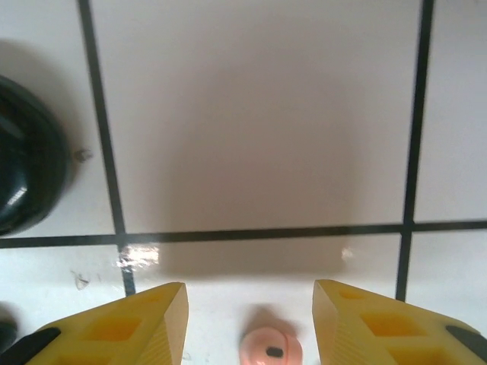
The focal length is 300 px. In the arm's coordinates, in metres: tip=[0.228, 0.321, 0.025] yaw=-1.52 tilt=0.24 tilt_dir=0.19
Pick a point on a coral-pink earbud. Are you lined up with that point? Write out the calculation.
Coral-pink earbud: pixel (269, 351)
Going straight down, the gripper lands at: (250, 271)
Offset right in the picture ~ 0.006 m
Offset up in the picture ~ -0.030 m
Picture right, in the arm's axes = (cos(yaw), sin(yaw)) = (cos(-1.52), sin(-1.52)) = (0.051, -0.999)
Picture up, in the arm's axes = (-sin(yaw), cos(yaw)) = (0.999, 0.051)
Move = offset right * picture right + offset up * picture up = 0.006 * (0.051, -0.999) + (-0.030) * (0.999, 0.051) = (-0.030, -0.008) m
New position = tip + move = (0.228, 0.321) + (-0.030, -0.008) = (0.198, 0.313) m
Distance to move = sqrt((-0.030)**2 + (-0.008)**2) = 0.031 m
Lined up (within 0.02 m)? 0.031 >= 0.02, so no
